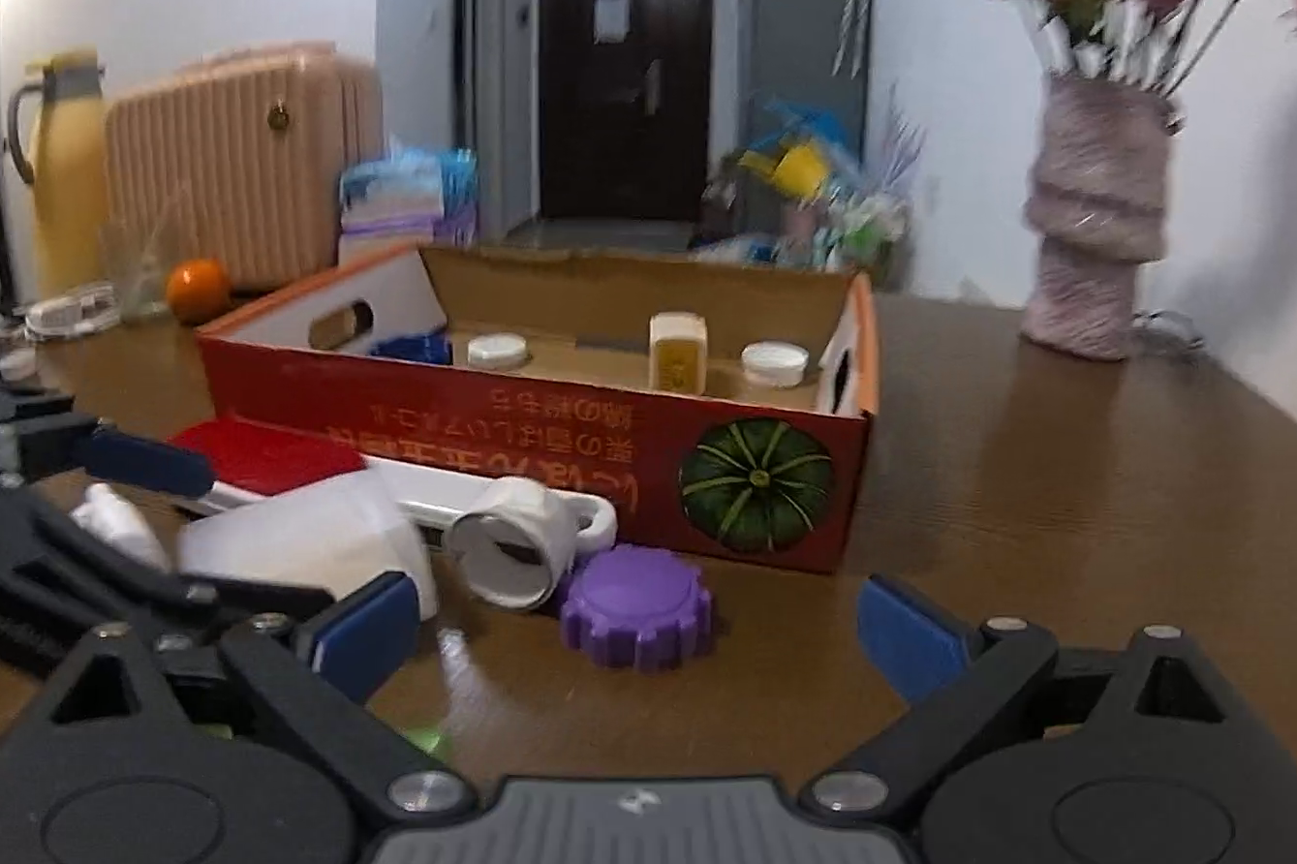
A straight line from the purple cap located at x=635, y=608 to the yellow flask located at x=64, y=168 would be 82.3 cm long.
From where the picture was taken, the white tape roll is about 25.1 cm away.
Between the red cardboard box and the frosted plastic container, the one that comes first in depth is the frosted plastic container.
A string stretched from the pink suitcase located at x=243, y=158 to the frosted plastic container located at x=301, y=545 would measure 51.6 cm.
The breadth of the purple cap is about 5.1 cm.
